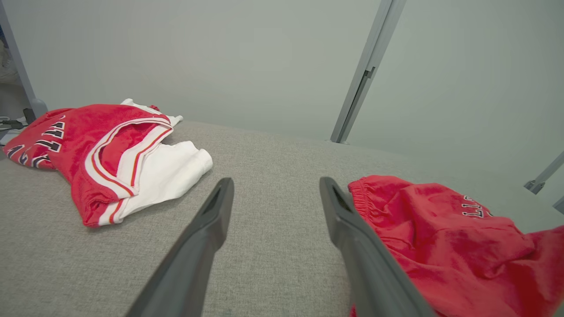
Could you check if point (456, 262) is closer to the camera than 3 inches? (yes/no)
no
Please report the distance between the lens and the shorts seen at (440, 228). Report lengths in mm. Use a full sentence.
The distance from the camera to the shorts seen at (440, 228) is 209 millimetres.
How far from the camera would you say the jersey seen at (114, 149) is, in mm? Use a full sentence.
Seen from the camera, the jersey seen at (114, 149) lies at a depth of 263 millimetres.
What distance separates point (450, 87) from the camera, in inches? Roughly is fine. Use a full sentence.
Relative to the camera, point (450, 87) sits at a depth of 27 inches.
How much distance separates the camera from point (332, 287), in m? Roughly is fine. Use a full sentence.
The camera is separated from point (332, 287) by 0.20 metres.
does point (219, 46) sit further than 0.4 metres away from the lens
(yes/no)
yes
